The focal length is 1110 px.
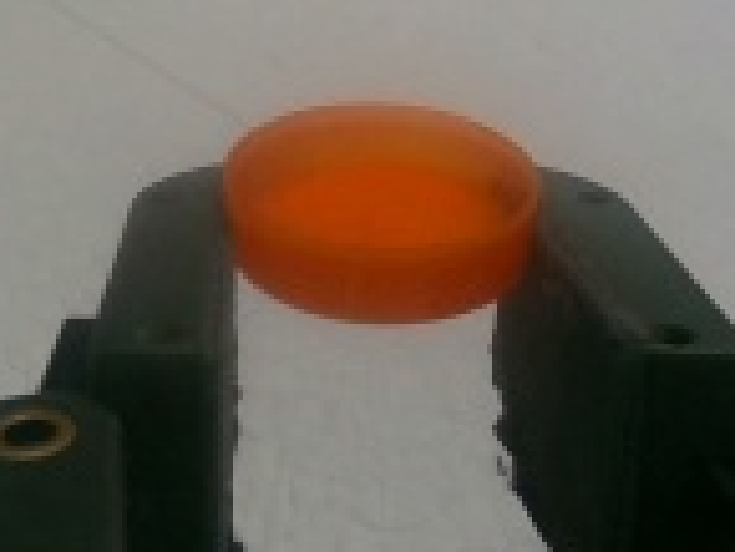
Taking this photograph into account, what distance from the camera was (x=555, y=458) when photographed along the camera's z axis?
8.8cm

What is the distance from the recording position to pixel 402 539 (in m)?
0.155

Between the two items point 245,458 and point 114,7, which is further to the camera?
point 114,7

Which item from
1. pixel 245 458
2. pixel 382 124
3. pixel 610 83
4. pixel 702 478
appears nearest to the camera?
pixel 702 478

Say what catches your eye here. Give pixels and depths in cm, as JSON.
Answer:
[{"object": "round orange cap", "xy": [382, 210], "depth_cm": 10.3}]

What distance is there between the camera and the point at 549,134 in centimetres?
21.2

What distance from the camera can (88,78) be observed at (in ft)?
0.703

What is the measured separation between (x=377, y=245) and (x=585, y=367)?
21mm

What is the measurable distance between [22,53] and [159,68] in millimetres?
29

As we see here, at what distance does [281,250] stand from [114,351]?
0.024 meters

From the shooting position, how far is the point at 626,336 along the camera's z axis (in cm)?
7.6

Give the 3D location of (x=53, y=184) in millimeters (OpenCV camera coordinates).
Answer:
(-57, -17, 194)

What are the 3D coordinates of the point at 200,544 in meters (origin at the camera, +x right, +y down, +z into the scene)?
(-0.011, 0.018, 0.075)

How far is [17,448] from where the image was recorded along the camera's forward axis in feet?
0.224

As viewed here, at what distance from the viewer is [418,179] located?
0.351 feet

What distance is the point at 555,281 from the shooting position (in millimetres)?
88

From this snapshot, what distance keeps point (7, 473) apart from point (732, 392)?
0.046m

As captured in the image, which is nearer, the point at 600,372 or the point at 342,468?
the point at 600,372
